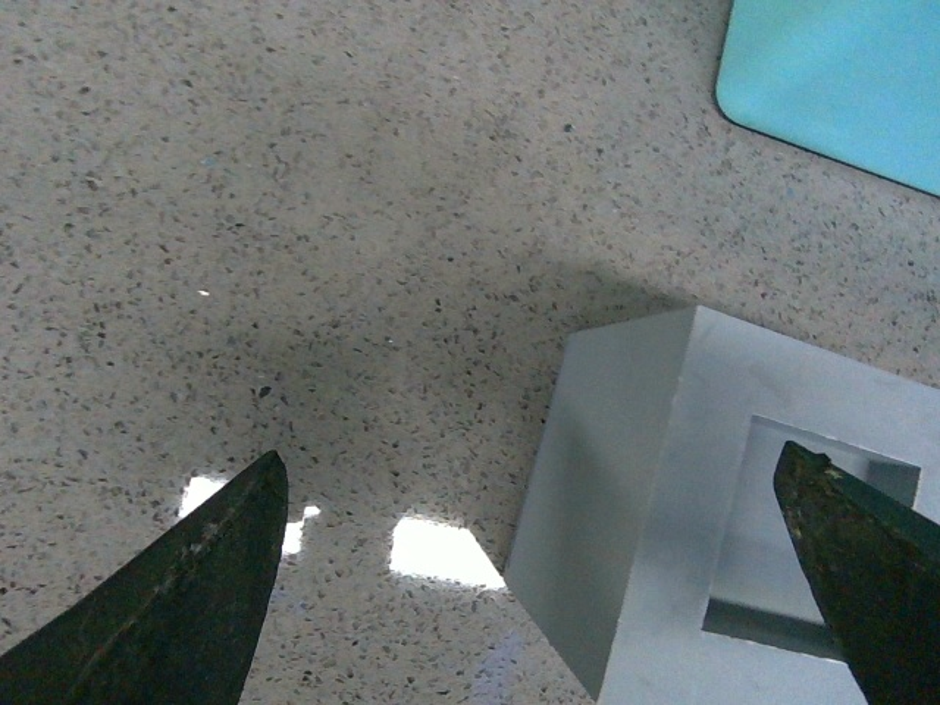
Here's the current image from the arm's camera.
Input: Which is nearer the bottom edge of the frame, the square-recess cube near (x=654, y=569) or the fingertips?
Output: The square-recess cube near (x=654, y=569).
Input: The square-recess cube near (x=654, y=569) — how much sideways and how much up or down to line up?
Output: 1.2 inches right / 1.3 inches down.
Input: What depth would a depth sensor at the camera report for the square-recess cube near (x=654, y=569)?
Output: 4.9 inches.
